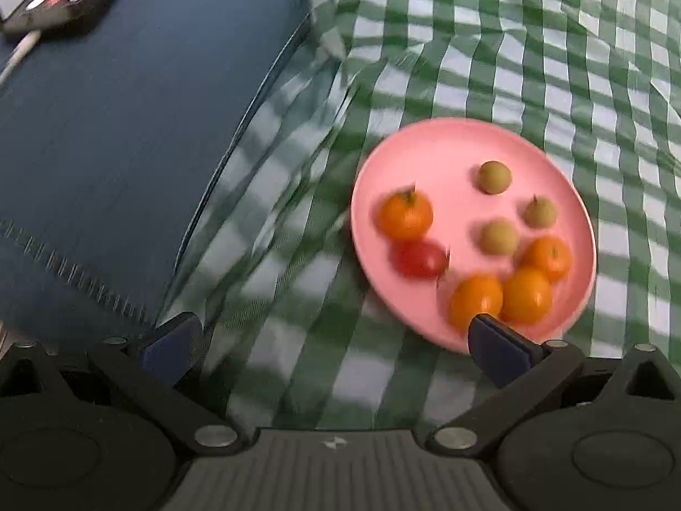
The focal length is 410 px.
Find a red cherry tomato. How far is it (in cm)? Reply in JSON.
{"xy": [423, 258], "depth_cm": 26.9}
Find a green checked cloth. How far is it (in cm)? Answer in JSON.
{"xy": [597, 5], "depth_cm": 42.3}
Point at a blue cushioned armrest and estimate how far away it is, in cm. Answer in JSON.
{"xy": [62, 219], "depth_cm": 15.5}
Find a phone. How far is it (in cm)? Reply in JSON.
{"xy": [69, 3], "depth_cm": 17.7}
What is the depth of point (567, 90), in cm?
40.3
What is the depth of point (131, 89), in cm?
19.1
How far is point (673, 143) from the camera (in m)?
0.373
